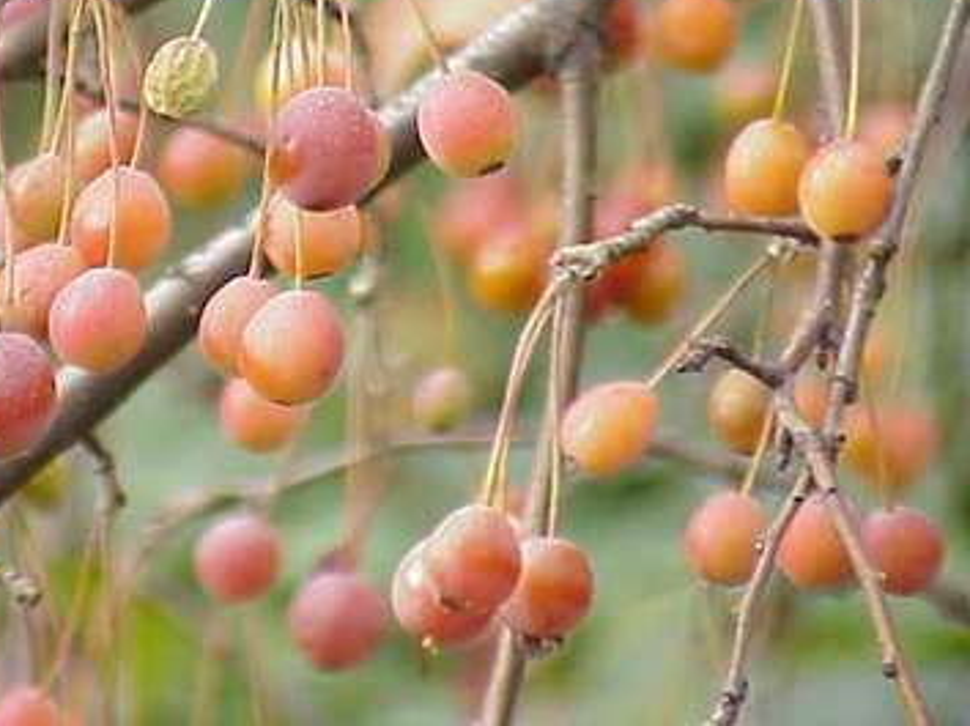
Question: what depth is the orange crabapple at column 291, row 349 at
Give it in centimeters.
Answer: 40.7

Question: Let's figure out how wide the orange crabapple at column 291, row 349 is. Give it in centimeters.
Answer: 1.1

